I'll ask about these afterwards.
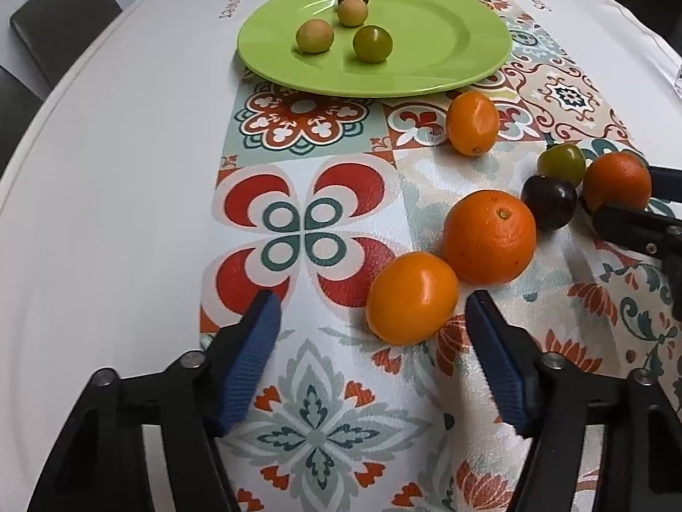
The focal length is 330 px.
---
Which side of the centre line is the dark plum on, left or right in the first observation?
right
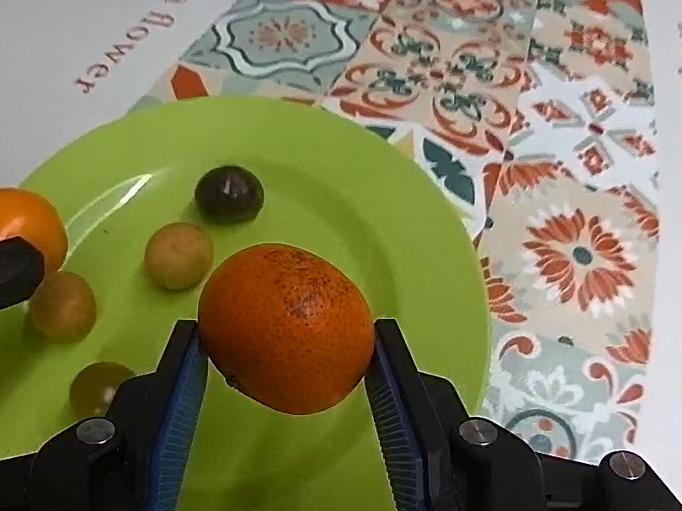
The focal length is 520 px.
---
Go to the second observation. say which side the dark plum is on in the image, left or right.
left
